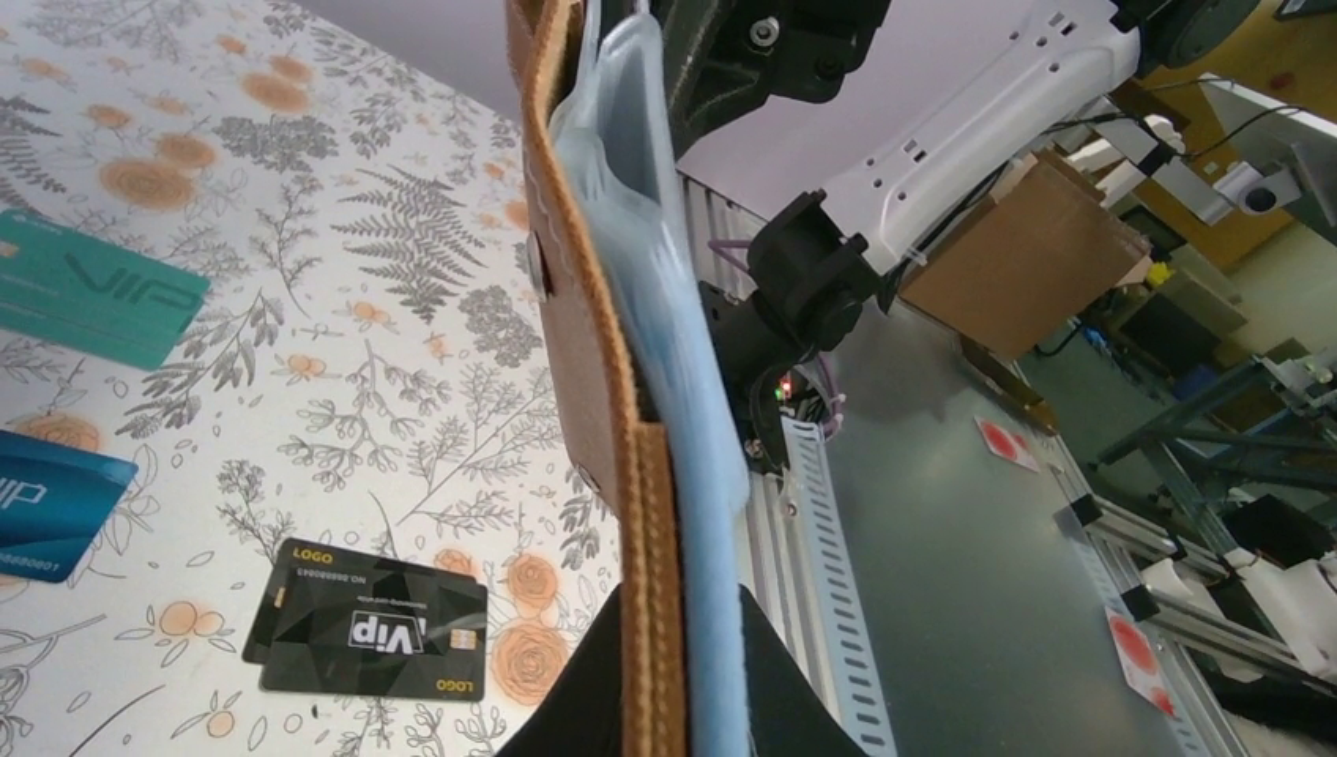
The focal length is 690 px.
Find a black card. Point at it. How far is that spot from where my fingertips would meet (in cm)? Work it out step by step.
Where the fingertips would meet: at (684, 623), depth ≈ 9.5 cm
Black card: at (382, 626), depth ≈ 28.6 cm
Forward = object depth − fingertip depth = 28.6 − 9.5 = 19.1 cm
Right of the fingertips ≈ -12.4 cm
Down from the fingertips ≈ 7.1 cm
Distance = √(forward² + right² + down²) = √(19.1² + (-12.4)² + 7.1²) = 23.9 cm
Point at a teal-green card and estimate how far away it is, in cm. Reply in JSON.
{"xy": [95, 298], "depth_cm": 31.1}
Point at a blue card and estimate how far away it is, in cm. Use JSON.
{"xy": [62, 484], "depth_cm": 25.6}
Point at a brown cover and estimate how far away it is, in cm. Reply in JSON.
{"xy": [615, 442], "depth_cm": 7.1}
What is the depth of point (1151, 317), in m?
5.016
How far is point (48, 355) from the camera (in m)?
0.284
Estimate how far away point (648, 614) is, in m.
0.063
